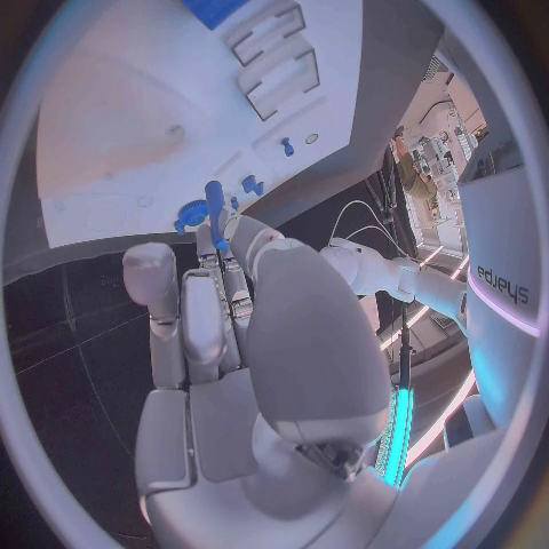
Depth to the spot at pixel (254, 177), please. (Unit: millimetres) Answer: Roughly 244 millimetres.
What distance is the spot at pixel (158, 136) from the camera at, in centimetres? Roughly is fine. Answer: Close to 10 centimetres.
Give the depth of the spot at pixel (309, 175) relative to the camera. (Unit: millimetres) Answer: 351 millimetres, roughly.
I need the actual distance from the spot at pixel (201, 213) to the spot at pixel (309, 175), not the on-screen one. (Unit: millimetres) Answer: It comes to 264 millimetres.
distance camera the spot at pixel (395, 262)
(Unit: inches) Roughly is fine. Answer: 16 inches from the camera.
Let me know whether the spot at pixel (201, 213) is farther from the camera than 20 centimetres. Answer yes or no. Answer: yes
